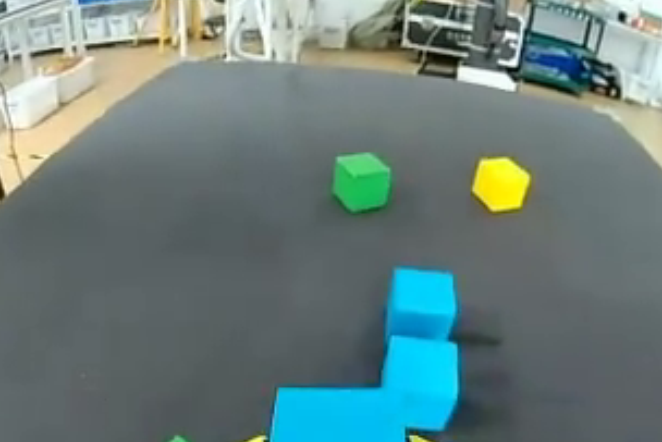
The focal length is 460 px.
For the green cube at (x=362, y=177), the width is 4 cm.
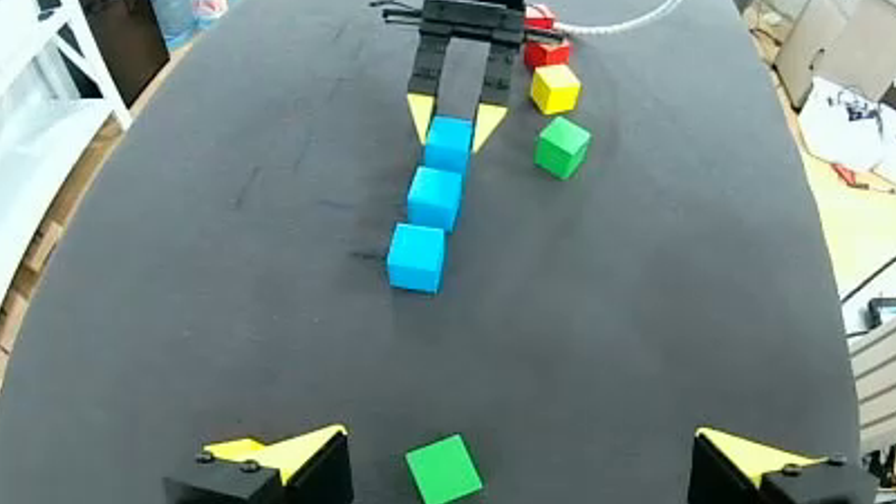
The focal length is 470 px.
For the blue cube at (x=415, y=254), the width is 3 cm.
